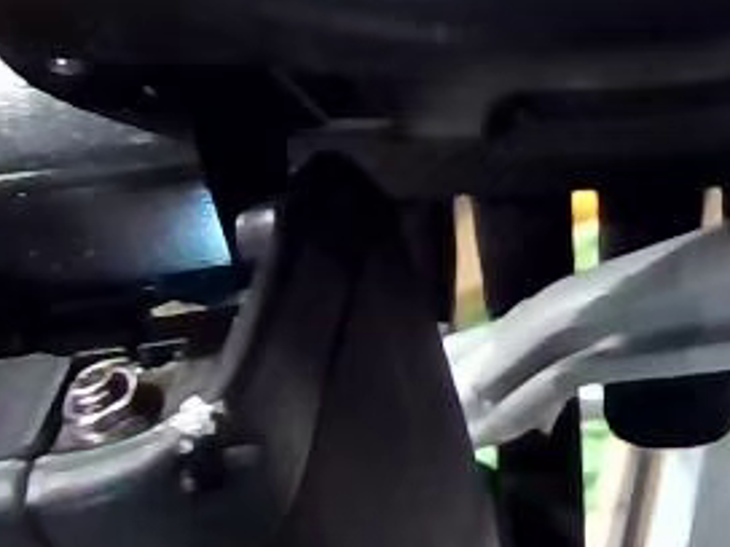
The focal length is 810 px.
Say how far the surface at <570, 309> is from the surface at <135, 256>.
~4.9 centimetres

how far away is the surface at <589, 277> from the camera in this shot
~9.1 centimetres

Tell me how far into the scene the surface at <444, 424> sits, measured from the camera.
~8.0 centimetres

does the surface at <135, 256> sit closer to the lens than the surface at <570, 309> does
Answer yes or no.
Yes

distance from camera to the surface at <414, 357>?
~7.5 centimetres

